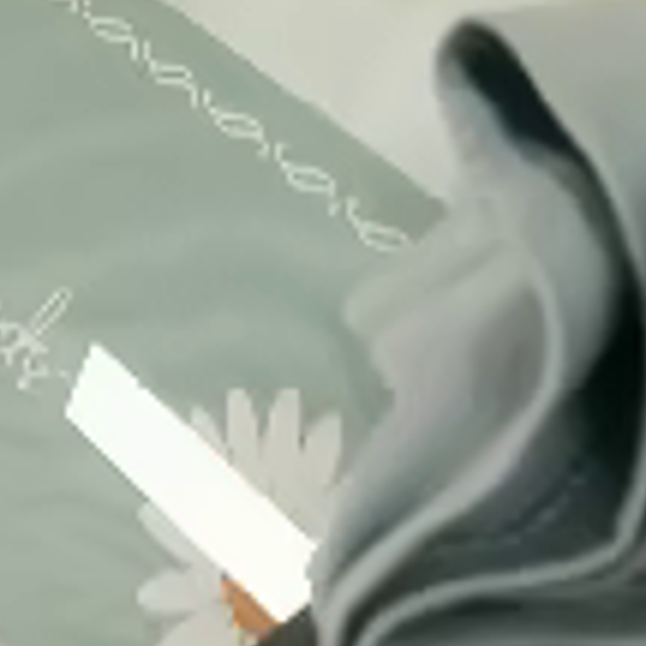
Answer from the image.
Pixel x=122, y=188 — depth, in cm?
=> 47.7 cm
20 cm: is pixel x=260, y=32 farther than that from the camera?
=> Yes
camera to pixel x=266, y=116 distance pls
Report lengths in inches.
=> 16.9 in
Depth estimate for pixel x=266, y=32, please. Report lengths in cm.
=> 42.8 cm
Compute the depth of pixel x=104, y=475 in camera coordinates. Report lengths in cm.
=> 48.7 cm
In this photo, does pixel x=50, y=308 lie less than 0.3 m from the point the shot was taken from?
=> No
